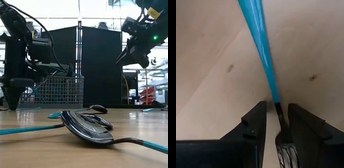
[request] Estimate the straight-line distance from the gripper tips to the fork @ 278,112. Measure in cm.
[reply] 0.8
